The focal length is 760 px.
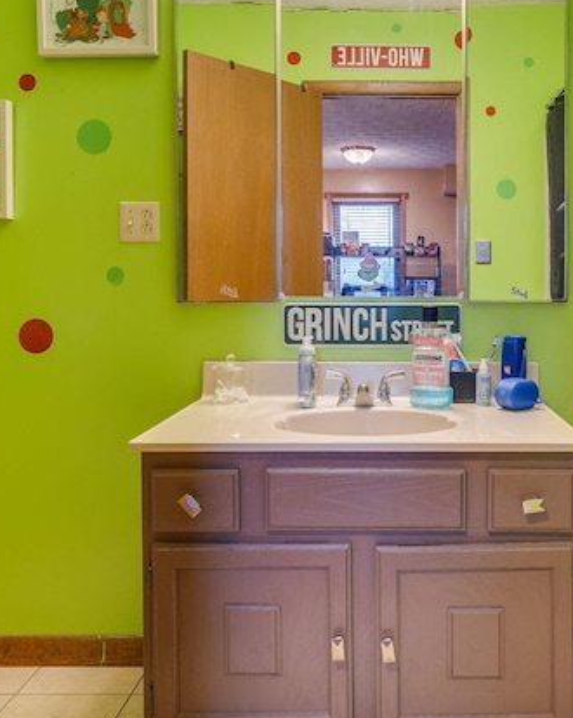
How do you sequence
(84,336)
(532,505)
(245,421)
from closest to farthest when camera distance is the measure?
(532,505)
(245,421)
(84,336)

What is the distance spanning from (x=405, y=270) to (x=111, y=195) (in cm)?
84

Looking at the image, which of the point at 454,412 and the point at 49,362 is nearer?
the point at 454,412

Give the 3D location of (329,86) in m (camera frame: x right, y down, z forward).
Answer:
(0.11, -0.73, 1.98)

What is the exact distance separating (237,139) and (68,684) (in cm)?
153

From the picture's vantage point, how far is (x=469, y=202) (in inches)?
78.4

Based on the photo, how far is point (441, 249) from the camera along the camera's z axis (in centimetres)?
202

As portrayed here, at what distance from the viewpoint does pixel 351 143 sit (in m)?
1.97

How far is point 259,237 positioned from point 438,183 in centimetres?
51

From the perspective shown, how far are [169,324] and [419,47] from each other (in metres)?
1.02

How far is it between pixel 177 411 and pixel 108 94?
0.89 metres

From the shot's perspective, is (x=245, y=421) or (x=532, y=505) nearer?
(x=532, y=505)

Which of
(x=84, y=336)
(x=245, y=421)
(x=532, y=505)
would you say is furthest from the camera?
(x=84, y=336)

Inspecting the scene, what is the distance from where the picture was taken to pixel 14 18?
214cm

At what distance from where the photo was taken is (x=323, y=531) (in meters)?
1.65

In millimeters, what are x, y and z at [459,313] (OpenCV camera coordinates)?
(479, -127, 2057)

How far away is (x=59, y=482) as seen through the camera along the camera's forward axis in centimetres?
229

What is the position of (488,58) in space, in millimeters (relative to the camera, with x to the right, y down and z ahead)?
(542, -809, 1934)

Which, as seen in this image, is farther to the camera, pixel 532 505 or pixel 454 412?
pixel 454 412

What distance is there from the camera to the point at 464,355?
2082mm

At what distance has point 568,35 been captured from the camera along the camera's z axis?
1.93 m

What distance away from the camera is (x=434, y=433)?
1.68 m

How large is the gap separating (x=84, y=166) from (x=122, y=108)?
0.19 meters
